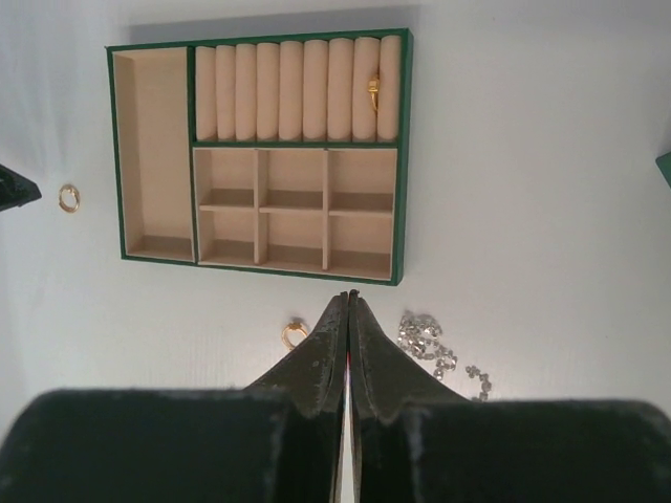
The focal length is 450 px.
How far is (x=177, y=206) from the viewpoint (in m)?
0.351

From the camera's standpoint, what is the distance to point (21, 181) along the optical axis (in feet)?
1.139

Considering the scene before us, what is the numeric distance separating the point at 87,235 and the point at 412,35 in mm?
306

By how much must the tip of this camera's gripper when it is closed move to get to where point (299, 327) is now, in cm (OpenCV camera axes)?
(-3.1, 4.0, 19.0)

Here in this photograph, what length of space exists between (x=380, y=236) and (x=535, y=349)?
0.413ft

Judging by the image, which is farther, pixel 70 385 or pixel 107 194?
pixel 70 385

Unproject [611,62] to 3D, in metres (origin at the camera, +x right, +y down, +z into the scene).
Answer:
(0.157, -0.107, 0.248)

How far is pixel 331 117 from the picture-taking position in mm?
286

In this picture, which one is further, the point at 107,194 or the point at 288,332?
the point at 107,194

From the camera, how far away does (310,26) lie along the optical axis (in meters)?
0.298

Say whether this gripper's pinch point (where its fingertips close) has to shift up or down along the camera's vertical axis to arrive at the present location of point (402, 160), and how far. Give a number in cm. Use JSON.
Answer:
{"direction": "up", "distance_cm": 7.2}

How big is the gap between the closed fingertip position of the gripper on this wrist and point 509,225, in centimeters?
17.2

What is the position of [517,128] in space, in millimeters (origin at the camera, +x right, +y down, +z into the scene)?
(111, -75, 270)

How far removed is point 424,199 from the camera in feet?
0.969

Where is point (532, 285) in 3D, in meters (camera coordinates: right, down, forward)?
(0.125, 0.022, 0.283)

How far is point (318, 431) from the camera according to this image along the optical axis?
0.136 feet

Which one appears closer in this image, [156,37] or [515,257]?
[515,257]

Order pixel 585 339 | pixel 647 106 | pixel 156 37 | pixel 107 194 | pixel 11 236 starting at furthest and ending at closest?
pixel 11 236, pixel 107 194, pixel 156 37, pixel 585 339, pixel 647 106

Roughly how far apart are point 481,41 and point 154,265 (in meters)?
0.292

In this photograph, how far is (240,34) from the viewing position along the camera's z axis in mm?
314

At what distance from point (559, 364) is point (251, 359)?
0.225 m

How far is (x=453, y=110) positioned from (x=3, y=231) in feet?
1.337

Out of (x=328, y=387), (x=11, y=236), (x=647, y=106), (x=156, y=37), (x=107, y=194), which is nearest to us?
(x=328, y=387)

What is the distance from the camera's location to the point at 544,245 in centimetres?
27.7

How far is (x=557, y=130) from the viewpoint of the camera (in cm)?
26.3

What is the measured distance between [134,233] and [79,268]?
0.277 ft

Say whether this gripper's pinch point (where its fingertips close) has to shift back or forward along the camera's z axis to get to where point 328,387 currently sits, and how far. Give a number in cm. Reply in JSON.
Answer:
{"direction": "back", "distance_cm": 7.2}
